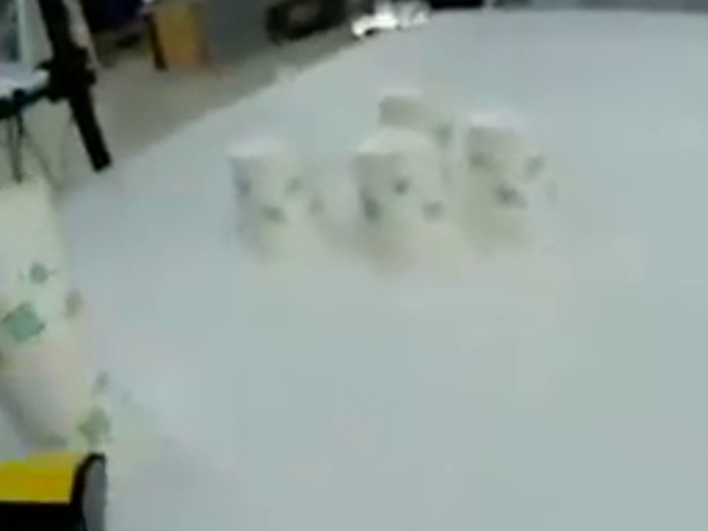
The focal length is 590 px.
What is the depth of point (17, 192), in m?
0.212
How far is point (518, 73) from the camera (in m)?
0.755
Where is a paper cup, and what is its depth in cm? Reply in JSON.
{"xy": [275, 194], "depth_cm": 39.8}
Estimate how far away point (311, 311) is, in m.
0.360
